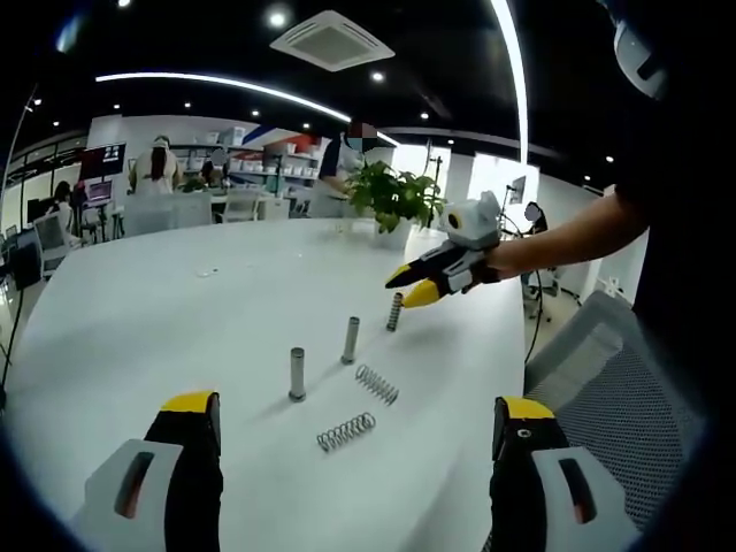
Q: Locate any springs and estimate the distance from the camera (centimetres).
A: (378, 385), 24.6 centimetres
